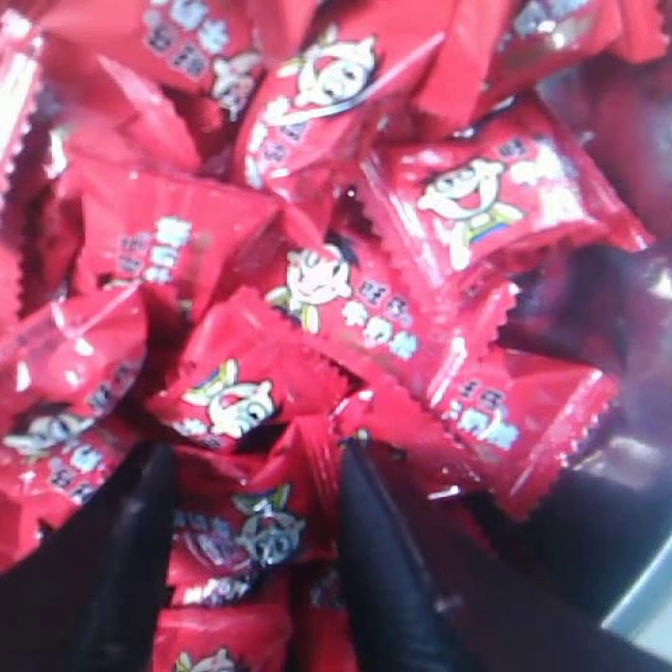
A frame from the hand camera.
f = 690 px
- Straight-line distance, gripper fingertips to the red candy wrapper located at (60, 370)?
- 41 millimetres away.
